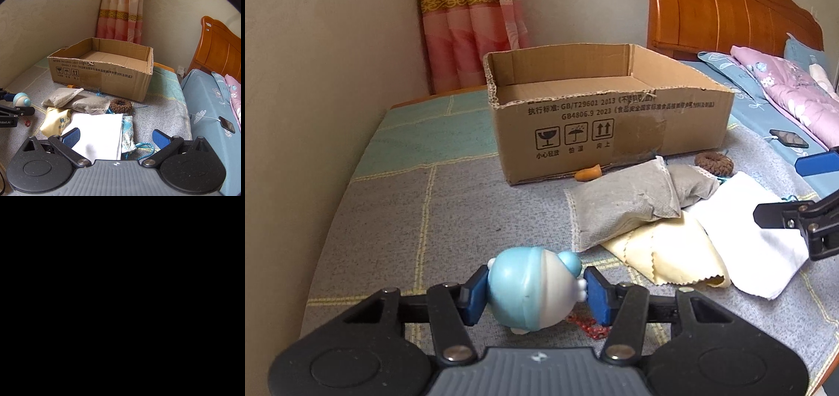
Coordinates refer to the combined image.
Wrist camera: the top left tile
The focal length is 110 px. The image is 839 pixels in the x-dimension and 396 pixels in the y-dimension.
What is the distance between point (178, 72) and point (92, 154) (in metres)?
1.313

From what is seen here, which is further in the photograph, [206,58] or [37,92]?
[206,58]

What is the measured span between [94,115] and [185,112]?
221 mm

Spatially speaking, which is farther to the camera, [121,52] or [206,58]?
[206,58]

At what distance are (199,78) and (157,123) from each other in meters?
0.820

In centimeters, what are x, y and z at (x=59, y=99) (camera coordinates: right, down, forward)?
(-10.4, -0.7, 18.3)

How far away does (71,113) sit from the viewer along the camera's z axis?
201mm

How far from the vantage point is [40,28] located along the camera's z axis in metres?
0.304

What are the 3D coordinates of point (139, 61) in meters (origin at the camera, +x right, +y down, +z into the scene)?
(0.086, -0.163, 0.403)

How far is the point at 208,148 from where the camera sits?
0.061 meters

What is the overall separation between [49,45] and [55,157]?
1.762 ft

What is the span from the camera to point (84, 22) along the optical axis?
57.0 centimetres

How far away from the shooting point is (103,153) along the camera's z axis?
145mm

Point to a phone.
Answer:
(227,124)

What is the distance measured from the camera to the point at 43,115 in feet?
0.655

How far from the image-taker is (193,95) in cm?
76.4

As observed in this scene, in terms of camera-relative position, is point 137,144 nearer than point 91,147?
No

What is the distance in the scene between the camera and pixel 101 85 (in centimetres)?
24.5

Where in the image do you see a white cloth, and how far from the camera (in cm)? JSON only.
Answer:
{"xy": [99, 135], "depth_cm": 16.7}
